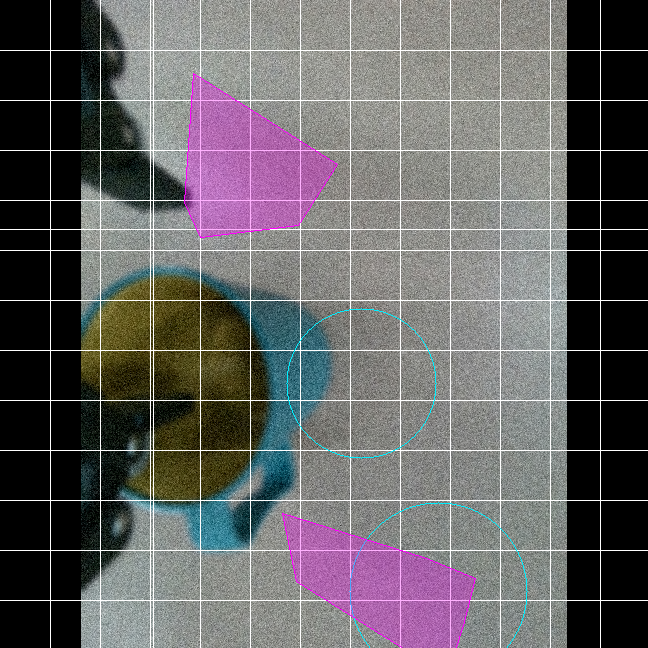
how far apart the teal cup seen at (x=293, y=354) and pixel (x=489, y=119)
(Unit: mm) 160
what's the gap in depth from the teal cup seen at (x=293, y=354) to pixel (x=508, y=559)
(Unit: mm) 47
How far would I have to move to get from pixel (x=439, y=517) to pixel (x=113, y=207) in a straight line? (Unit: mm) 270
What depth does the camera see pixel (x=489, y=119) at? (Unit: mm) 200
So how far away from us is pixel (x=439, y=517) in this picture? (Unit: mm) 206
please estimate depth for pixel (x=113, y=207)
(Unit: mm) 251
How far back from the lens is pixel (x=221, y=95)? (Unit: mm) 235
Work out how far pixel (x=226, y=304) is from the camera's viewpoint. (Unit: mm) 210
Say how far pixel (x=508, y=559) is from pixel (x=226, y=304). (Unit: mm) 197
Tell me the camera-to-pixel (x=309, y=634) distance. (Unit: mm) 222
